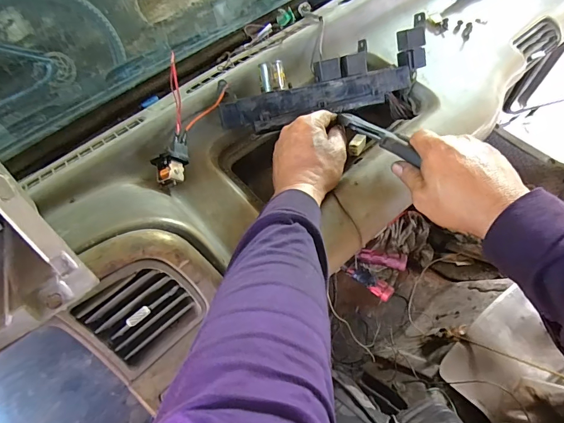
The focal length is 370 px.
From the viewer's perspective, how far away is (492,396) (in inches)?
23.54

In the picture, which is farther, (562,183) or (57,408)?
(562,183)

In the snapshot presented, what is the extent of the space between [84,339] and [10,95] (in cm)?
170.9

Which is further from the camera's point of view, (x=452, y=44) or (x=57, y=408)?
(x=452, y=44)

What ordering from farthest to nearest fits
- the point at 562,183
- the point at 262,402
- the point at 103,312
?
the point at 562,183, the point at 103,312, the point at 262,402

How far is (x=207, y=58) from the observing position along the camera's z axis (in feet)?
1.870

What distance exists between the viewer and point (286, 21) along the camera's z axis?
588mm

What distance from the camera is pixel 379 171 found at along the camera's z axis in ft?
1.448

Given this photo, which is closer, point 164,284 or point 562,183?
point 164,284

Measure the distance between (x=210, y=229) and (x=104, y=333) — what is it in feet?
0.494

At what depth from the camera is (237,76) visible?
48.1 centimetres

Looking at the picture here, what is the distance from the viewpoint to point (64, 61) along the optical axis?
5.127ft

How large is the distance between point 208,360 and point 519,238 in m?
0.254

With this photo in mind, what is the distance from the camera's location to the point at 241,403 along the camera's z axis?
0.193 m

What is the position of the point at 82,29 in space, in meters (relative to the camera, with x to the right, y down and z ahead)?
(-0.862, -0.790, 1.585)

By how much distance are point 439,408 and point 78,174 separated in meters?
0.596

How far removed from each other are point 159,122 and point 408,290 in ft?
2.456

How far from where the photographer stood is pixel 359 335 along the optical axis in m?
0.889

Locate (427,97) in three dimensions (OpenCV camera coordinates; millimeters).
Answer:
(200, -157, 505)

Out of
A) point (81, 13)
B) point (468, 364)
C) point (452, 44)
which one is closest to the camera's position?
point (452, 44)

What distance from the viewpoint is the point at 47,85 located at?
160.6cm

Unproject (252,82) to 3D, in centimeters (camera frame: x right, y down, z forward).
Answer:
(-3.9, -17.5, 49.4)

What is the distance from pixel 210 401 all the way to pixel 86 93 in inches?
18.05
